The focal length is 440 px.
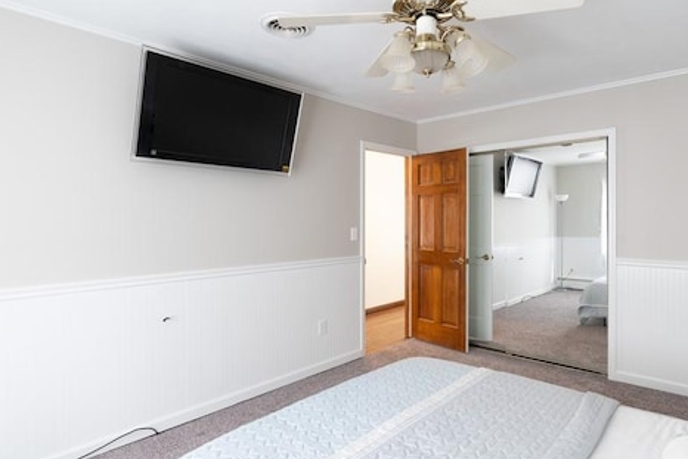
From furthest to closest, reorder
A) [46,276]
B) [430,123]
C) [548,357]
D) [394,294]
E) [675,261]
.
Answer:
1. [394,294]
2. [430,123]
3. [548,357]
4. [675,261]
5. [46,276]

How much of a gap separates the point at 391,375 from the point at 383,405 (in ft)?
1.13

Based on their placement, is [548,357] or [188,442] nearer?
[188,442]

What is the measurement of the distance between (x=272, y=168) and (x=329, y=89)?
86 cm

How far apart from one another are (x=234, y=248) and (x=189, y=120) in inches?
37.0

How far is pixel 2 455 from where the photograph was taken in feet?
7.79

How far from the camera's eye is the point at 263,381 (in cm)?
339

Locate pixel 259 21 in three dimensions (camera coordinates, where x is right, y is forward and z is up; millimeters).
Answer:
(-447, 2392, 1127)

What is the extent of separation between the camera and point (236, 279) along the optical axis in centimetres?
323

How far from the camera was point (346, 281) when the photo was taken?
13.1 ft

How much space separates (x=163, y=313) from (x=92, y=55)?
5.09ft

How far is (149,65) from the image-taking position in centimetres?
251

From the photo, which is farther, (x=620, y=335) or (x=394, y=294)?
(x=394, y=294)

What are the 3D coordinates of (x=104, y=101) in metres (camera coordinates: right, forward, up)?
(-1.34, 2.63, 0.73)

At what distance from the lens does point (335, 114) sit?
384 cm

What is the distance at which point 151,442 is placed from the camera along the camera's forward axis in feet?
9.04

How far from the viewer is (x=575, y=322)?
12.8 feet

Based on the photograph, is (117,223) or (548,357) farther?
(548,357)

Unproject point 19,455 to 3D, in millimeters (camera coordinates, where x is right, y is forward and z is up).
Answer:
(-1600, 2420, -1125)

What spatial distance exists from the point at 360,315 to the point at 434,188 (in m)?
1.48

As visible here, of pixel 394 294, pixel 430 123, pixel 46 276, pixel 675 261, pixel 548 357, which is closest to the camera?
pixel 46 276

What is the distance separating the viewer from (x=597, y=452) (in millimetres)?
1452

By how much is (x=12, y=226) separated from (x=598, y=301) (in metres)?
4.19
